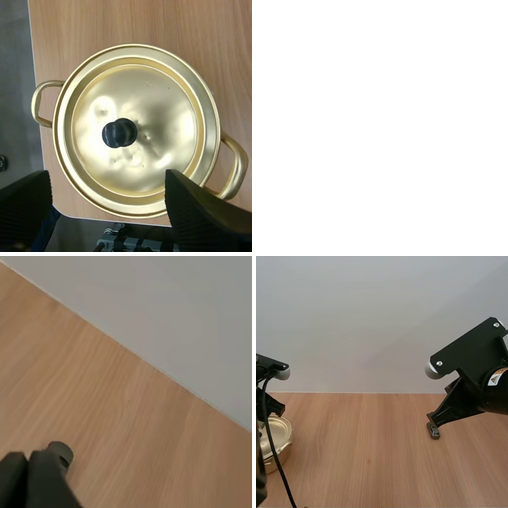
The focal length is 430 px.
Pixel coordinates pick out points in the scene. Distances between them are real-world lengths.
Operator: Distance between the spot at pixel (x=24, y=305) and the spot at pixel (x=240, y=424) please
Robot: 31.7 centimetres.
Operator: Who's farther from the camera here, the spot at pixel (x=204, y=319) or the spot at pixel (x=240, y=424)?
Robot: The spot at pixel (x=240, y=424).
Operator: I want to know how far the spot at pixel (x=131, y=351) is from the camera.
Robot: 55.3 centimetres.
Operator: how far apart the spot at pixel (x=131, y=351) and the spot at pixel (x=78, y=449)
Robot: 16.9 centimetres.
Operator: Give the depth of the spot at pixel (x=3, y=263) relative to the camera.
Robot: 52.3 centimetres.
